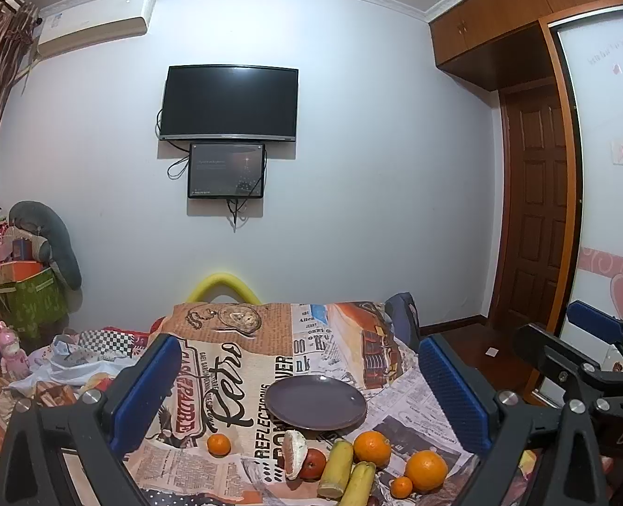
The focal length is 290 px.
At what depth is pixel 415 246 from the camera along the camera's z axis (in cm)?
184.6

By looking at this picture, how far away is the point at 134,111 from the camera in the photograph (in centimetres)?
122.4

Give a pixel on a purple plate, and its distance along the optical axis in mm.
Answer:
(317, 403), 500 mm

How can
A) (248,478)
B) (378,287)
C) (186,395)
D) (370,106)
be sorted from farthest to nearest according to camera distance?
(378,287) → (370,106) → (186,395) → (248,478)

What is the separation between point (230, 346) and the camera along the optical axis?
651 mm

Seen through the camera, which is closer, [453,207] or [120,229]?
[120,229]

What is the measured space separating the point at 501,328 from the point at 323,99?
2184 mm

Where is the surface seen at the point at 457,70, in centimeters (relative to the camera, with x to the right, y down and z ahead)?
(111.8, -137.7, 164.5)

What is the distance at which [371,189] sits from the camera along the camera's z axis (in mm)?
1683

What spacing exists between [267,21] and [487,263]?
245.1 centimetres

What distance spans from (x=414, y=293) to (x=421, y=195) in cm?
68.4

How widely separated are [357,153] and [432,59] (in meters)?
1.08

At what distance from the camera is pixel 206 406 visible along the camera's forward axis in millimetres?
441

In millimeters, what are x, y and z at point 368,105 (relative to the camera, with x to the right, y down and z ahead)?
(360, -911, 1589)

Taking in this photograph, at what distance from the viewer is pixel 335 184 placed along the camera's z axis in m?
1.62

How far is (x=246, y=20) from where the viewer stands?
1.28 metres

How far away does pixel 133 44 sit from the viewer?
111.8 cm

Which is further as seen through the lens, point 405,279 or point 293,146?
point 405,279

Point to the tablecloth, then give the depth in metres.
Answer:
(225,373), 0.550 metres
